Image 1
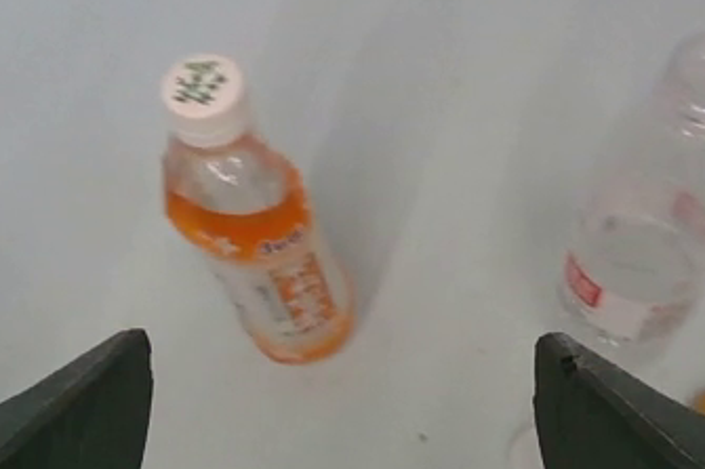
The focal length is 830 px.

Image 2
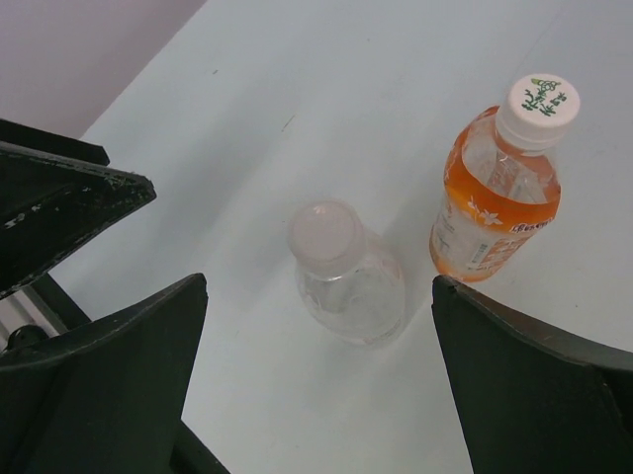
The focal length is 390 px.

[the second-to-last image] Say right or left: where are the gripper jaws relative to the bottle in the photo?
right

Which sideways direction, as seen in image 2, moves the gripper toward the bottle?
right

